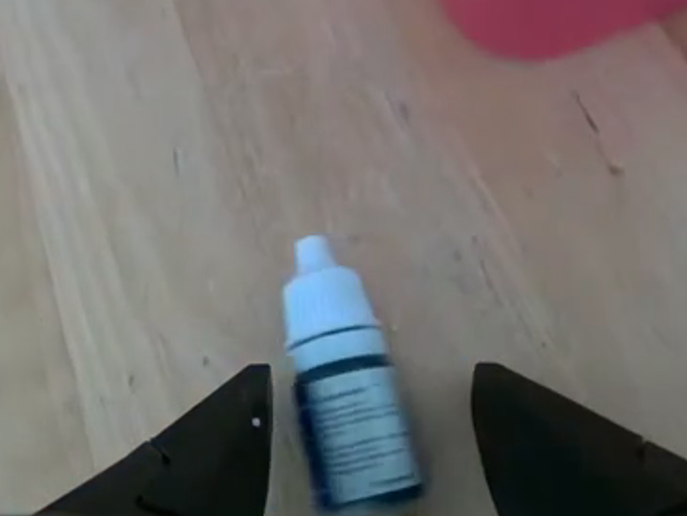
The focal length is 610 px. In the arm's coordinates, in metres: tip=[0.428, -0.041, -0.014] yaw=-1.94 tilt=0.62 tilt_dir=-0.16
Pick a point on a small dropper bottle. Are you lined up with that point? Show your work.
Small dropper bottle: at (343, 403)
Where the gripper would land if lowered straight down: (369, 385)
Gap right in the picture: about -0.003 m
Gap up in the picture: about -0.004 m
Picture right, in the arm's axes = (cos(yaw), sin(yaw)) = (cos(-1.94), sin(-1.94)) = (-0.361, -0.933)
Picture up, in the arm's axes = (-sin(yaw), cos(yaw)) = (0.933, -0.361)
Move = gap right * picture right + gap up * picture up = -0.003 * (-0.361, -0.933) + (-0.004) * (0.933, -0.361) = (-0.003, 0.004) m
Goal = tip + move = (0.428, -0.041) + (-0.003, 0.004) = (0.425, -0.037) m
Length of the move = sqrt((-0.003)^2 + 0.004^2) = 0.005 m
Lined up (within 0.02 m)? 0.005 < 0.02, so yes
